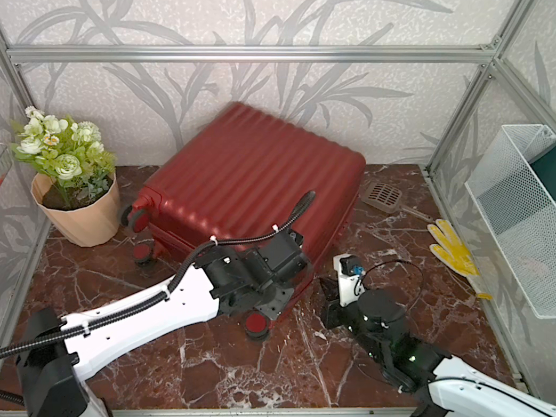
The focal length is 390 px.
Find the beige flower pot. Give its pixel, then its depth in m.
(85, 212), 0.912 m
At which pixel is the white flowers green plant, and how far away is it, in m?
(81, 167), 0.871 m
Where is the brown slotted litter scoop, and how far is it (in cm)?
(384, 197), 112.8 cm
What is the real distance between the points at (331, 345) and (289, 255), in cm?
44.1
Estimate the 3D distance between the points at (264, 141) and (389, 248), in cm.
44.2
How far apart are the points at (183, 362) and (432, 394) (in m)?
0.492
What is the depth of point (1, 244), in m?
0.980
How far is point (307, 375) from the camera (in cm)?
84.1
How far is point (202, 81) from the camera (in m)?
1.046
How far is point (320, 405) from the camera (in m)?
0.804
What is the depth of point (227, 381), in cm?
83.2
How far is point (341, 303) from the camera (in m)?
0.728
